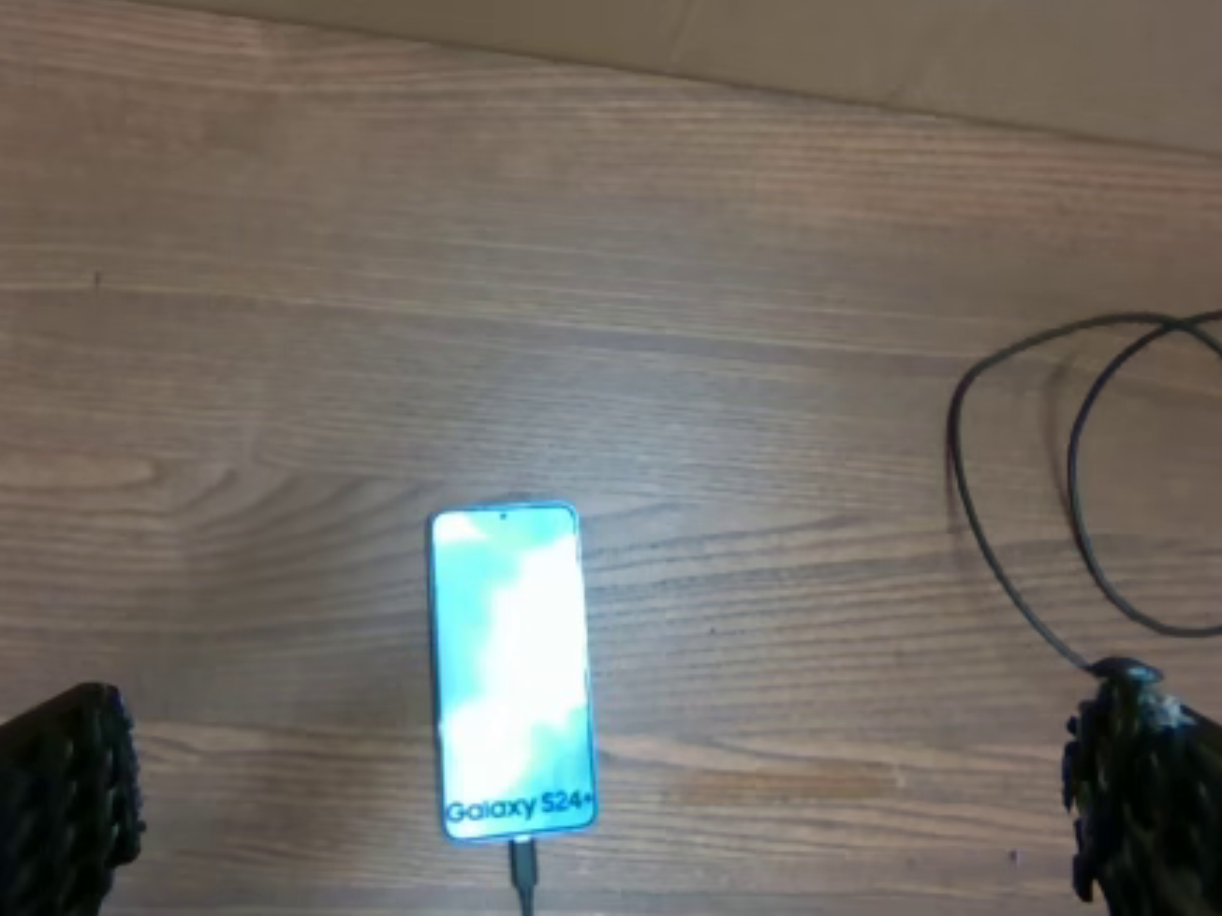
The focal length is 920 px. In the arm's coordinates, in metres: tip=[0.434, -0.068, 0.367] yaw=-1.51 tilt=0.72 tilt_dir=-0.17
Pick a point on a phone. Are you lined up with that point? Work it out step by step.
Phone: at (504, 549)
Spot straight below the gripper: (429, 653)
Offset right in the image ~ 0.035 m
Offset up in the image ~ 0.051 m
Image right, in the arm's axes = (cos(yaw), sin(yaw)) = (cos(-1.51), sin(-1.51)) = (0.061, -0.998)
Image up, in the arm's axes = (-sin(yaw), cos(yaw)) = (0.998, 0.061)
Move = offset right * image right + offset up * image up = 0.035 * (0.061, -0.998) + 0.051 * (0.998, 0.061) = (0.053, -0.032) m
New position = tip + move = (0.434, -0.068) + (0.053, -0.032) = (0.487, -0.100) m
Distance to move = sqrt(0.053**2 + (-0.032)**2) = 0.062 m
Lined up (within 0.02 m)? 0.062 >= 0.02, so no
